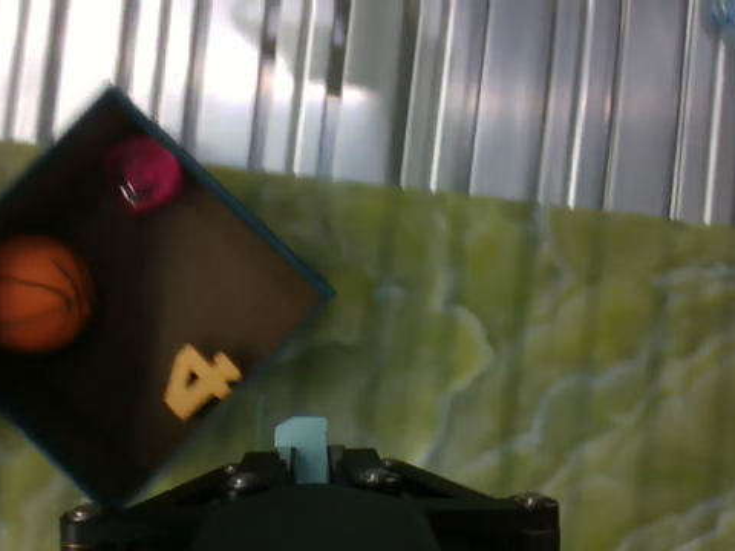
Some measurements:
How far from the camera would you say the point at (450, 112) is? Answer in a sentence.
That's 40 cm.
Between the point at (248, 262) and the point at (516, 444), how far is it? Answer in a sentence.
It's about 18 cm.
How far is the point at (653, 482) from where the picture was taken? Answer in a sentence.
It's roughly 40 cm from the lens.
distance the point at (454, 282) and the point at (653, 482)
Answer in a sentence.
That's roughly 16 cm.
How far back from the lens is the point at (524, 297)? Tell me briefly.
40 cm, roughly.
